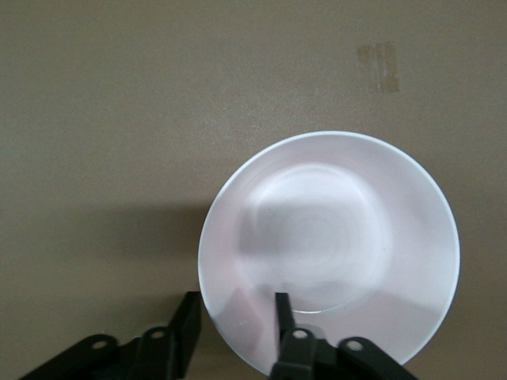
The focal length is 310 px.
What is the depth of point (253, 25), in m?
0.174
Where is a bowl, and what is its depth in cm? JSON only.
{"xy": [333, 238], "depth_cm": 17.9}
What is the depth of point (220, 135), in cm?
17.7
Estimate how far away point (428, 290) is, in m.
0.150
